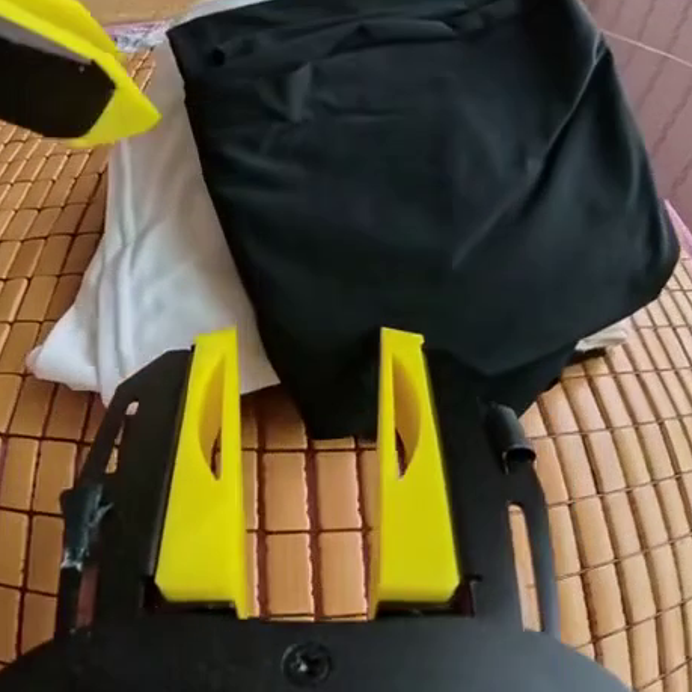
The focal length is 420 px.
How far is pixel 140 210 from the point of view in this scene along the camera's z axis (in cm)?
19.7

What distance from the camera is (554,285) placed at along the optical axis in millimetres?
201

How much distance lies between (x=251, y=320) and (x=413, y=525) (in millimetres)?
139

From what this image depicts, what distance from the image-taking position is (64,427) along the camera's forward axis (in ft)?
0.624

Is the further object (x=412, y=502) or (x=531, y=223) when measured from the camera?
(x=531, y=223)

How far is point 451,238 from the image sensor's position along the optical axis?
0.186 meters

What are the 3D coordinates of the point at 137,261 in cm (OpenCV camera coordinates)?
(-10.3, -4.2, 19.2)

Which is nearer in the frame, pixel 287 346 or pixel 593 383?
pixel 287 346

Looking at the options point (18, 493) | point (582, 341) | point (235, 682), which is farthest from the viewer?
point (582, 341)

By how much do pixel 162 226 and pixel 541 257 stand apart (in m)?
0.191

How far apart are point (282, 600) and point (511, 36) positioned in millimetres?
322

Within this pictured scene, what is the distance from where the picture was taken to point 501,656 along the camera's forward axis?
0.151 feet

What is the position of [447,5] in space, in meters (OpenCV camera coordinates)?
(0.065, -0.201, 0.202)

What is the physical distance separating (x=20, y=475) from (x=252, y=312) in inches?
5.90

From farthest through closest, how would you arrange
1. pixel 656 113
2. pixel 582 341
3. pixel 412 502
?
pixel 656 113
pixel 582 341
pixel 412 502

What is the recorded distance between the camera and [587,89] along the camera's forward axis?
203 millimetres

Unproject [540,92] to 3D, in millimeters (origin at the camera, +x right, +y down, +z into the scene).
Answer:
(112, -140, 202)

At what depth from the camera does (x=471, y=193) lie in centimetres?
18.9

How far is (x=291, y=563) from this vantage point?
0.175 metres

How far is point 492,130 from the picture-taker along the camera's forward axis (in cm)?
19.5

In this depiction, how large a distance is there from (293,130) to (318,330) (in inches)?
3.65

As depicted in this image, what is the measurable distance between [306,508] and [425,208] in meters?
0.148

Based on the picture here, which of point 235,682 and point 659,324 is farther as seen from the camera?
point 659,324
